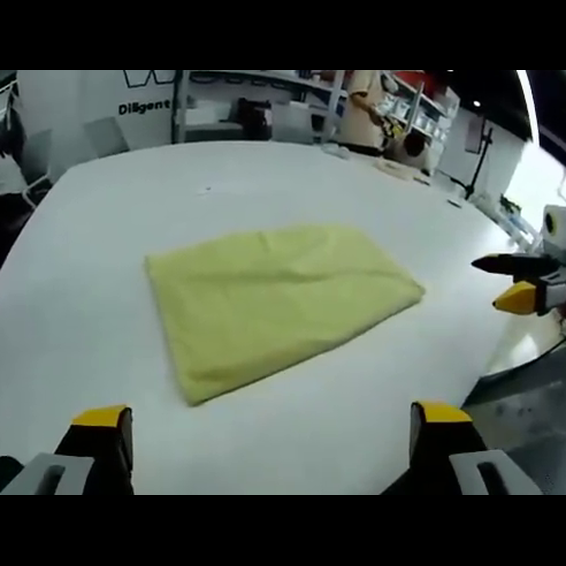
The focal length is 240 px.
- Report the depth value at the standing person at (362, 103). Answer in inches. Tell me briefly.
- 43.7 inches, roughly.
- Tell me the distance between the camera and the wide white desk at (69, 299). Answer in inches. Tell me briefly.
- Its depth is about 8.9 inches.
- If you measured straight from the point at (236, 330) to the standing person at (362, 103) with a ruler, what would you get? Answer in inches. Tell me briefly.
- They're about 59.5 inches apart.
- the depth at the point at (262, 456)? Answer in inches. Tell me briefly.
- Its depth is about 6.3 inches.
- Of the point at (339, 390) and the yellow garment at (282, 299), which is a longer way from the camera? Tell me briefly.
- The yellow garment at (282, 299) is deeper.
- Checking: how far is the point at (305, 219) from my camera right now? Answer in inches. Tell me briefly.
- Roughly 18.2 inches from the viewpoint.
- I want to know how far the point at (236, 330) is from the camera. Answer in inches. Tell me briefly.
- 9.7 inches or so.
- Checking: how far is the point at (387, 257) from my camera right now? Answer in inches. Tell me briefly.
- 16.5 inches or so.
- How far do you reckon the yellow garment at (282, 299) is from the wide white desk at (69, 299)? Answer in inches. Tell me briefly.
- Somewhere around 11.1 inches.
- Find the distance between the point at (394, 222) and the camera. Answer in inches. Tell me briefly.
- Depth: 22.1 inches.
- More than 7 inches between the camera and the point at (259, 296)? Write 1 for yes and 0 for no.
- 1
